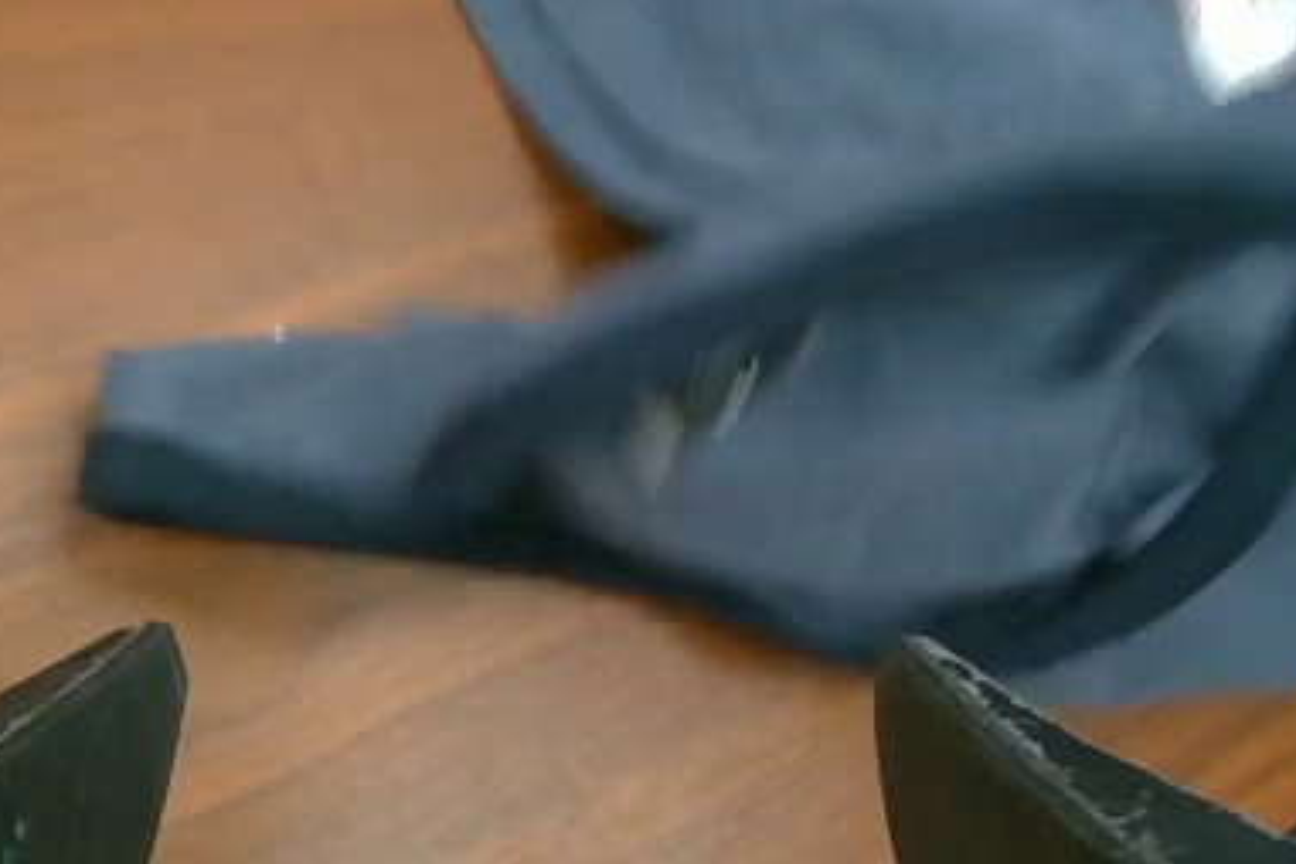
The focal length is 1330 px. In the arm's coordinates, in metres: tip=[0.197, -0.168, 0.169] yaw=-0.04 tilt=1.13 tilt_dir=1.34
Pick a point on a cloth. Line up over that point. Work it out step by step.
Cloth: pixel (790, 8)
Spot straight below the gripper: (278, 724)
Error right in the image ≈ 0.117 m
Error up in the image ≈ 0.186 m
Image right, in the arm's axes = (cos(yaw), sin(yaw)) = (cos(-0.04), sin(-0.04)) = (0.999, -0.040)
Image up, in the arm's axes = (-sin(yaw), cos(yaw)) = (0.040, 0.999)
Move = error right × image right + error up × image up = 0.117 × (0.999, -0.040) + 0.186 × (0.040, 0.999) = (0.124, 0.181) m
Goal = tip + move = (0.197, -0.168) + (0.124, 0.181) = (0.321, 0.013) m
Length of the move = √(0.124² + 0.181²) = 0.219 m
Lined up before moving (within 0.02 m)? 0.219 ≥ 0.02, so no
